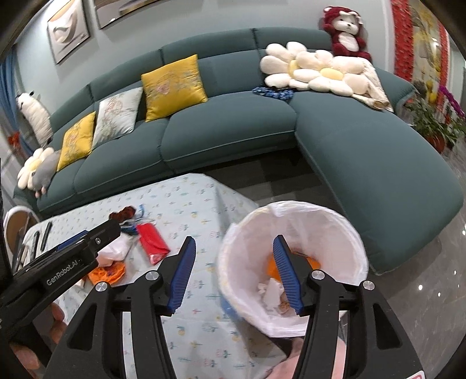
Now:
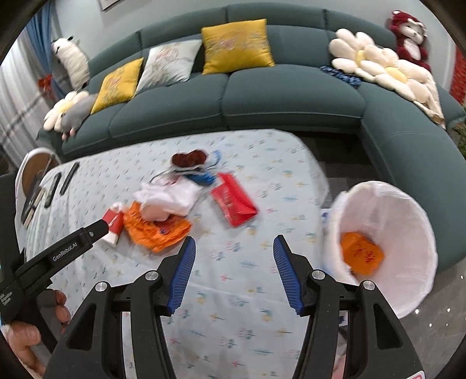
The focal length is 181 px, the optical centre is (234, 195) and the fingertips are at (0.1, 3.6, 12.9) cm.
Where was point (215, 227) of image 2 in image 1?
[142, 266]
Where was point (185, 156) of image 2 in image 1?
[117, 214]
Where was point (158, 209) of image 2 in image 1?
[103, 258]
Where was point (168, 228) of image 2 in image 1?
[113, 270]
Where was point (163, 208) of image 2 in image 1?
[105, 256]
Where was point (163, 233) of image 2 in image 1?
[110, 275]
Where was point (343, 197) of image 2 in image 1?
[233, 228]
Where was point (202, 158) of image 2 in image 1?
[129, 214]
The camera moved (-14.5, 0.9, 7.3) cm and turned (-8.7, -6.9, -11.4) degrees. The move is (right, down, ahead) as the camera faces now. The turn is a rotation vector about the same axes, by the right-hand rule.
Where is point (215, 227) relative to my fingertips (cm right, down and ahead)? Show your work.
In image 1: (142, 266)
Lens distortion: too large to triangulate
Depth by eye ≈ 29.7 cm
Right of the camera = (x - centre x) × depth / focal length = (215 - 234) × 29.7 / 181 = -3.1 cm
Down from the camera = (y - centre y) × depth / focal length = (227 - 195) × 29.7 / 181 = 5.3 cm
Offset = (right, down, depth) - fingertips = (-3.1, 5.3, 29.7) - (0.1, 3.6, 12.9) = (-3.2, 1.7, 16.8) cm
Would closing now pinch that exact spot? no
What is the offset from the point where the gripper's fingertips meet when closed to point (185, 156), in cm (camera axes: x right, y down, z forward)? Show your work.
In image 1: (117, 214)
Lens distortion: too large to triangulate
Depth by eye ≈ 32.8 cm
Right of the camera ≈ -9.2 cm
Down from the camera ≈ -7.5 cm
Offset = (right, down, depth) - fingertips = (-9.2, -7.5, 32.8) - (0.1, 3.6, 12.9) = (-9.3, -11.1, 19.9) cm
Would closing now pinch that exact spot? no
